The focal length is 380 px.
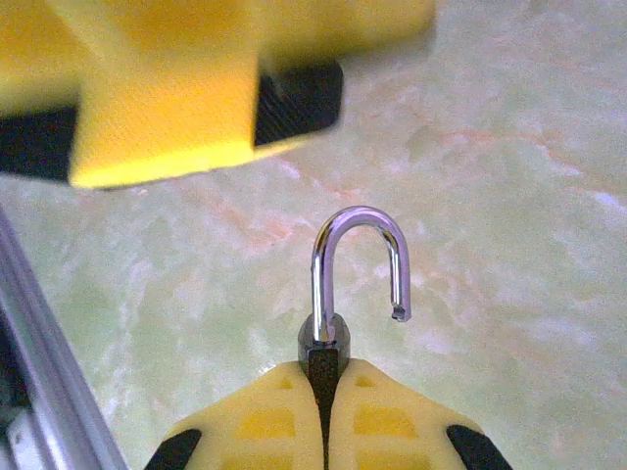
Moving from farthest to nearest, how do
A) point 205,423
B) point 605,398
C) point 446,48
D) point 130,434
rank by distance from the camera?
point 130,434, point 446,48, point 605,398, point 205,423

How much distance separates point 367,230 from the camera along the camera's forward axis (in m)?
0.191

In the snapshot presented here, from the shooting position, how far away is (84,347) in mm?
259

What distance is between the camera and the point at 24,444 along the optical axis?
263 mm

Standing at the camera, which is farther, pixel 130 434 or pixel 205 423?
pixel 130 434

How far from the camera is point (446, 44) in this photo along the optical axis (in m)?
0.199

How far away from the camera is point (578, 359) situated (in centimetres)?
14.1

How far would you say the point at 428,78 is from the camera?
0.651 feet

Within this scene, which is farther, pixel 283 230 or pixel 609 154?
pixel 283 230

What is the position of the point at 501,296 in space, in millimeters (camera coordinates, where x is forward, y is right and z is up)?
(158, 77, -25)

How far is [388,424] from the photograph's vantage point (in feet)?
0.223

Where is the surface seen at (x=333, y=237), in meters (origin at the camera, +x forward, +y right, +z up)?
(0.089, 0.004, 0.000)

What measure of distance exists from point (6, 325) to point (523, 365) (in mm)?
368

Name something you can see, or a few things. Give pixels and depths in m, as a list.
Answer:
- dark-bodied padlock [322,345]: 0.087 m

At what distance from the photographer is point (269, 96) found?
3.42 inches

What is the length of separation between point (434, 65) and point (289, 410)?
0.623 feet

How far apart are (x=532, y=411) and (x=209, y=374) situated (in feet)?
0.512

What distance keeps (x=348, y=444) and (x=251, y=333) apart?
0.494 feet
